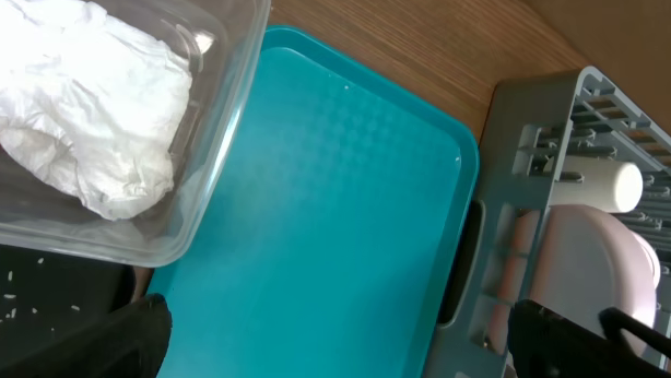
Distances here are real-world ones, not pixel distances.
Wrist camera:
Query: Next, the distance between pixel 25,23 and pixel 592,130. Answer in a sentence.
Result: Pixel 25,23 and pixel 592,130 sit about 23.0 inches from each other.
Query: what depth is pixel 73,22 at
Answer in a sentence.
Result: From where the picture was taken, pixel 73,22 is about 8.7 inches away.
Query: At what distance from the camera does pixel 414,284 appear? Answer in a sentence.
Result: In this image, the depth of pixel 414,284 is roughly 16.1 inches.
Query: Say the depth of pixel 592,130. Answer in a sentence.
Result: In camera coordinates, pixel 592,130 has a depth of 18.2 inches.
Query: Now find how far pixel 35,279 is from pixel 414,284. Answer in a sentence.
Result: The vector from pixel 414,284 to pixel 35,279 has a length of 13.6 inches.
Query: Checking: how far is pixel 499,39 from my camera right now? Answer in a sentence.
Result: The image puts pixel 499,39 at a depth of 17.8 inches.
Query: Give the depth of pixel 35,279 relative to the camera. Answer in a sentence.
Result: Seen from the camera, pixel 35,279 lies at a depth of 10.0 inches.
